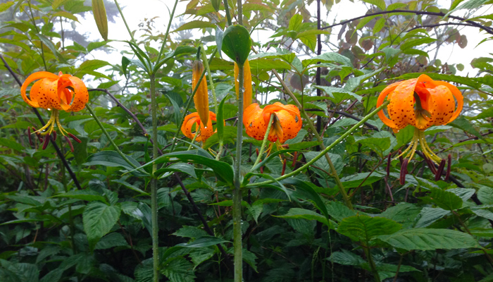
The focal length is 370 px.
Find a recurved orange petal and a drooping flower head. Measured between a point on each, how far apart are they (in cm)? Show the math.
Recurved orange petal: pixel (381, 101), depth ≈ 36.2 cm
Drooping flower head: pixel (420, 108), depth ≈ 35.0 cm
Difference across the image ≈ 3.4 cm
Depth difference = 36.2 - 35.0 = 1.2 cm
Distance = √(difference across the image² + depth difference²) = √(3.4² + 1.2²) = 3.6 cm
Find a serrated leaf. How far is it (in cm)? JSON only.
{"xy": [429, 239], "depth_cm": 31.3}
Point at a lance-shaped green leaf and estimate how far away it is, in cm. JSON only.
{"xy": [198, 159], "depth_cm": 29.6}
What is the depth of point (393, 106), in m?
0.333
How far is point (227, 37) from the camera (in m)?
0.303
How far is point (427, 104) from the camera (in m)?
0.346
